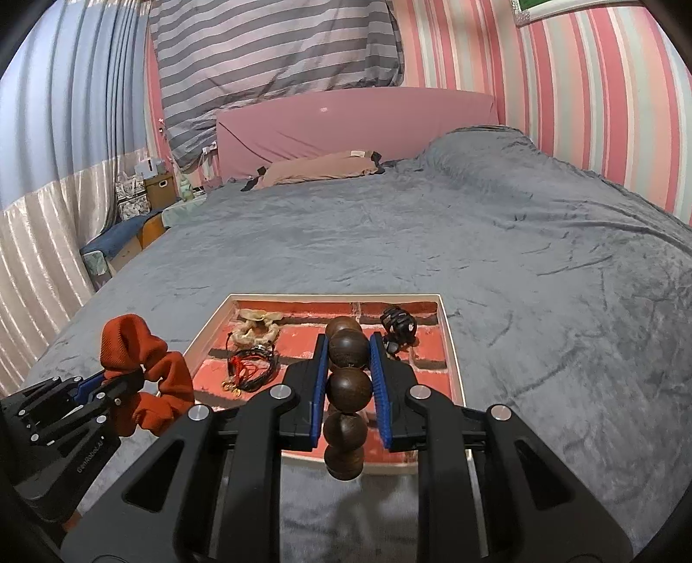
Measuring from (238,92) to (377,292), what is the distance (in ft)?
5.937

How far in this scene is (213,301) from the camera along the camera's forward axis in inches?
18.19

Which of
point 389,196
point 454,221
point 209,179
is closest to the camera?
point 454,221

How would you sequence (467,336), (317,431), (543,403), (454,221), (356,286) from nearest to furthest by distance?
(317,431) → (543,403) → (467,336) → (356,286) → (454,221)

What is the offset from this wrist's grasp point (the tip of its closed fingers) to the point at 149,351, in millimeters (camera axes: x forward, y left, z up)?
(13, 136, -16)

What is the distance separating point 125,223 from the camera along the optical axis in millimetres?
1358

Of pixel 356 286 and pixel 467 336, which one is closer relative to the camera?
pixel 467 336

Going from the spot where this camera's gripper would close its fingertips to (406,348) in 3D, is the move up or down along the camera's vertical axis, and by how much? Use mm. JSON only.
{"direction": "down", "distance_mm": 57}

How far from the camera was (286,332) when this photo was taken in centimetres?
37.6

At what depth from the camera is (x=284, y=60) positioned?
1.322m

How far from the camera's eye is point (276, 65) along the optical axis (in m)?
1.333

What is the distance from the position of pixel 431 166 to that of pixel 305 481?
4.736 feet

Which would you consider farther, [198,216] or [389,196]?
[198,216]

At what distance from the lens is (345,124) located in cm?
153.4

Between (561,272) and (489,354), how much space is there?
26.4 centimetres

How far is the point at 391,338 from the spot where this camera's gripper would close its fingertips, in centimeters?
21.1

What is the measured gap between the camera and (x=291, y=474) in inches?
7.57

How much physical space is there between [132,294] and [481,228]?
914mm

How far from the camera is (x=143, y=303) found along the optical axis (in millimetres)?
471

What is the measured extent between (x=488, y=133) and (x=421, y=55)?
0.773 m

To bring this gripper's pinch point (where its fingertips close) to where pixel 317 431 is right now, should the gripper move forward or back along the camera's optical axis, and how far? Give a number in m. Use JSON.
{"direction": "back", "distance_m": 0.066}

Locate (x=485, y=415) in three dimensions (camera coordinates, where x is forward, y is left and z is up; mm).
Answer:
(61, -40, -40)

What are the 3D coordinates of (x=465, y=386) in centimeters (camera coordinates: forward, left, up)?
(26.5, -13.7, -12.7)

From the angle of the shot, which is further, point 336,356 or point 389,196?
point 389,196

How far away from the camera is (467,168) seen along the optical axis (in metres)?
1.002

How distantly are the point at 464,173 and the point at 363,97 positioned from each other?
95.4 centimetres

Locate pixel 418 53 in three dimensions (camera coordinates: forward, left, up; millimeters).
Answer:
(1348, -508, 1557)
